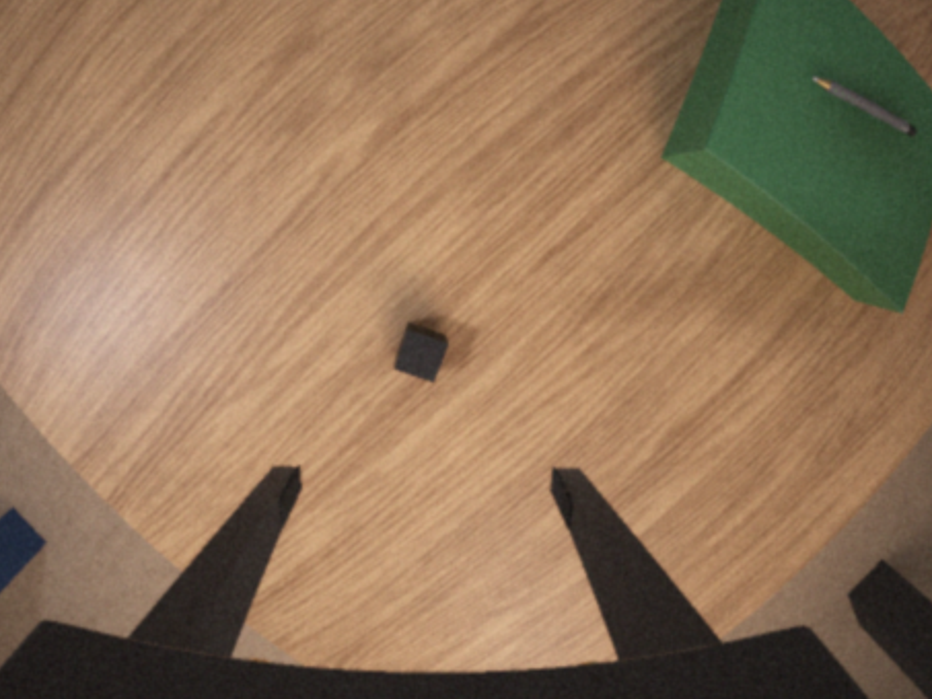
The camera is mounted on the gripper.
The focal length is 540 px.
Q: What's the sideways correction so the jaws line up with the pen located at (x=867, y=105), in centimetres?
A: right: 23.7
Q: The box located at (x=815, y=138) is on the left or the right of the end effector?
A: right
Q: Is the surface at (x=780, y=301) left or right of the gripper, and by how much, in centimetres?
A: right: 21.7
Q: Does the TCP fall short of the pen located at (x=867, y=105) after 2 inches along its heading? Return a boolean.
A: true
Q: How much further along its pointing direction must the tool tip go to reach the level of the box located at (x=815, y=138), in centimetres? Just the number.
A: 9.8
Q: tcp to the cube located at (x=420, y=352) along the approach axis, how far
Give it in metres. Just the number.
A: 0.120
